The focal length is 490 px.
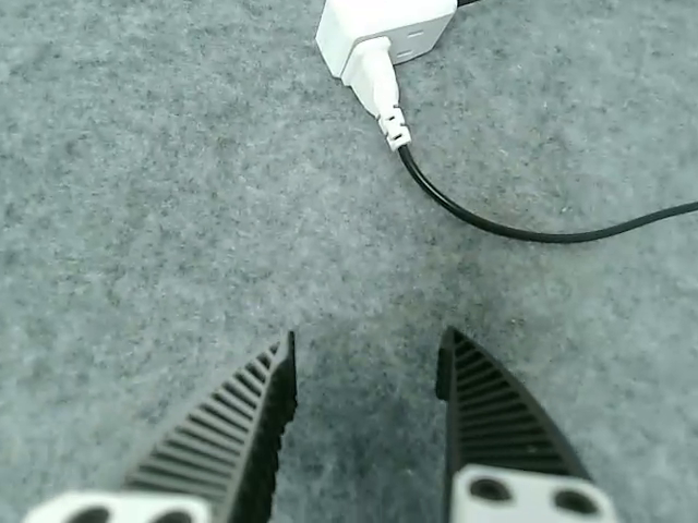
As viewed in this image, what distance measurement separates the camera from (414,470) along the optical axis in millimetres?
141

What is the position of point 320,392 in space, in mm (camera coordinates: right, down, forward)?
(-5, 38, 141)

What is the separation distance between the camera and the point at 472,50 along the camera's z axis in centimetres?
16.5

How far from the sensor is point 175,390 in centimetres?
13.5

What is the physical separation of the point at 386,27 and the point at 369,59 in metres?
0.010

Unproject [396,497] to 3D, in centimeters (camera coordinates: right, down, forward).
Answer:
(1.6, 6.7, 13.9)

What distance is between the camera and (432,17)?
0.150 meters

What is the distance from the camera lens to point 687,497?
153 millimetres

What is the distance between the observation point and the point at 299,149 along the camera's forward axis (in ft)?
0.498

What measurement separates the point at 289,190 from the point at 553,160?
0.086m

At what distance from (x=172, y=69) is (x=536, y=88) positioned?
0.116 metres

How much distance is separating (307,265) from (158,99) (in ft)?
0.217

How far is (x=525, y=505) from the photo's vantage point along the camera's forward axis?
7.0 centimetres

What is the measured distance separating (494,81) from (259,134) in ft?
0.260

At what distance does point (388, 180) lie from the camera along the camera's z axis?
154 mm

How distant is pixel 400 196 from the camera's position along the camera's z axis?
0.154m

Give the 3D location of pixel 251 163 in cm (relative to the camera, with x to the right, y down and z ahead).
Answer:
(-2.6, -2.8, 14.9)

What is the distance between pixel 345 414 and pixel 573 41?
14.4 cm
